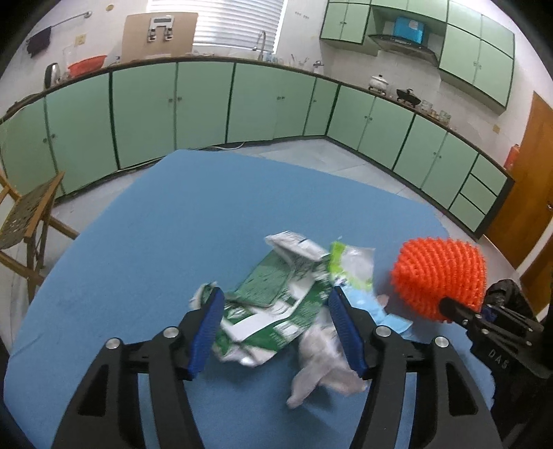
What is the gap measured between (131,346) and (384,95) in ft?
8.98

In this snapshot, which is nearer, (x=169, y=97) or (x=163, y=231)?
(x=163, y=231)

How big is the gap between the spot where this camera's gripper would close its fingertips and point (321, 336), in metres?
0.05

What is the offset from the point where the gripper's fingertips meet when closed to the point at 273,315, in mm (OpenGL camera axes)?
(-2, -19, -4)

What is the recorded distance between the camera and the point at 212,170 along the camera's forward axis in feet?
1.06

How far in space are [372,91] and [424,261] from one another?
2.47 meters

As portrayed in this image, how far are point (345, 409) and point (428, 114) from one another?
2357 millimetres

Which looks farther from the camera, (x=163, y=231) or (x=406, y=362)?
(x=163, y=231)

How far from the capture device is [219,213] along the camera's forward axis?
250mm

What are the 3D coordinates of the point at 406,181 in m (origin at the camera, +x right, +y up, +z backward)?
(1.323, 0.547, -1.814)

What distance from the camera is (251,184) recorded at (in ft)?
1.01

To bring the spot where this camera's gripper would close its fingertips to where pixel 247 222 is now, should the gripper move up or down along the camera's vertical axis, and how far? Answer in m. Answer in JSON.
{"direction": "up", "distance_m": 0.049}

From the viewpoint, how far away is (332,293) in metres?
0.11

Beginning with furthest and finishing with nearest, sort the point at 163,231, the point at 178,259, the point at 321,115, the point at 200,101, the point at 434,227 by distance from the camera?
1. the point at 321,115
2. the point at 200,101
3. the point at 434,227
4. the point at 163,231
5. the point at 178,259

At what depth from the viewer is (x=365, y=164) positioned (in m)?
2.00

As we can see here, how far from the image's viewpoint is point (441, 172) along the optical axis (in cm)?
148.2

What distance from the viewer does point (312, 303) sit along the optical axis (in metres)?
0.15

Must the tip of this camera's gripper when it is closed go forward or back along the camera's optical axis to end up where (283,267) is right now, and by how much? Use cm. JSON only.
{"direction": "forward", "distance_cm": 4.5}

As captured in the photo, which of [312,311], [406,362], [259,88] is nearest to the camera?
[406,362]

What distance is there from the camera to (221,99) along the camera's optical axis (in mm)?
1284

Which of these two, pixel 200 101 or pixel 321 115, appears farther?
pixel 321 115

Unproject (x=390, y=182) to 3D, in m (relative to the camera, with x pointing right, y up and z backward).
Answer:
(1.089, 0.504, -1.790)

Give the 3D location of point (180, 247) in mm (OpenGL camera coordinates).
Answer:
(-99, -13, -201)

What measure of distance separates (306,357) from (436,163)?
215.6 cm

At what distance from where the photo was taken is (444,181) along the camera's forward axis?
4.900 ft

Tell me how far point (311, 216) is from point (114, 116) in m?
1.36

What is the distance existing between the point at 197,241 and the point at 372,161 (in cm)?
228.6
